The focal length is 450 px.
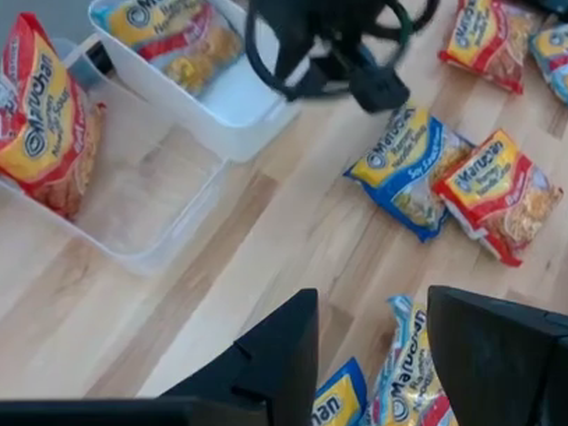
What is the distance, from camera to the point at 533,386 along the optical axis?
5.9cm

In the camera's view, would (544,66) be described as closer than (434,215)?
No

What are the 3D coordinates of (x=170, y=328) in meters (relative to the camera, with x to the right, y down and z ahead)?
(-0.099, 0.103, 0.407)

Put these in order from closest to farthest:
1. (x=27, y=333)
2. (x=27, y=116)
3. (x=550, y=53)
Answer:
(x=27, y=116)
(x=27, y=333)
(x=550, y=53)

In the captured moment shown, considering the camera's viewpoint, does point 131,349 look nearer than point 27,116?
No

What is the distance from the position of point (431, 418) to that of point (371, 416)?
2.08 inches

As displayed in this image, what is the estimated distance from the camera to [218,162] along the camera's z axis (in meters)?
0.486

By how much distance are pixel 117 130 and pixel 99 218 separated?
100 millimetres

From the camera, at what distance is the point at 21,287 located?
1.343 feet

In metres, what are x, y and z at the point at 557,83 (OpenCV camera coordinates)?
(0.362, -0.173, 0.568)

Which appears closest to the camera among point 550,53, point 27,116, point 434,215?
point 27,116

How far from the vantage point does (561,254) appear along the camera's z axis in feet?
1.588

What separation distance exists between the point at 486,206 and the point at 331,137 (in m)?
0.186

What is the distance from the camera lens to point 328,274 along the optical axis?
0.445m

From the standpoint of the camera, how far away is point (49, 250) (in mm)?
426

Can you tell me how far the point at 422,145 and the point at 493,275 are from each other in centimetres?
16.0

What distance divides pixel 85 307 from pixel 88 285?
2.0cm

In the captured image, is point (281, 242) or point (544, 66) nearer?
point (281, 242)

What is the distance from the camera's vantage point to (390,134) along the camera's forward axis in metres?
0.481

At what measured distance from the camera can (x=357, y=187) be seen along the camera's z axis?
492 mm

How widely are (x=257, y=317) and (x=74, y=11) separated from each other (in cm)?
152.4

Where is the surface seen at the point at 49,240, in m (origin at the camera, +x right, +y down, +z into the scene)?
(-0.211, 0.026, 0.430)

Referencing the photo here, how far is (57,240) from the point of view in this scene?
431 millimetres
